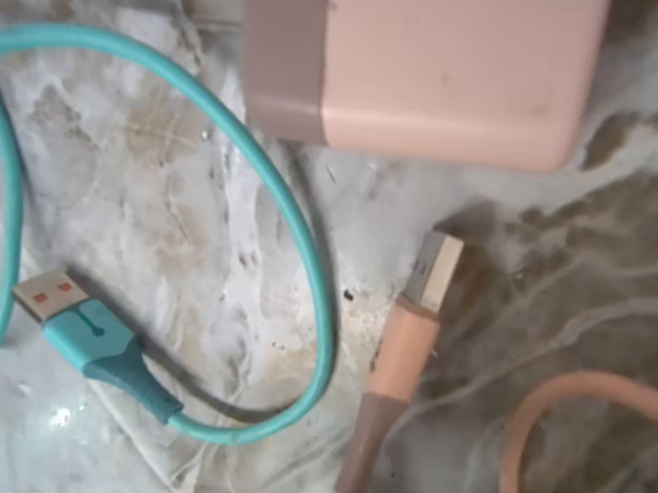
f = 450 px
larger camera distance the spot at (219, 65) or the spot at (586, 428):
the spot at (219, 65)
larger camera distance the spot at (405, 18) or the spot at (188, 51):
the spot at (188, 51)
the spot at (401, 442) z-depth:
3.7 inches
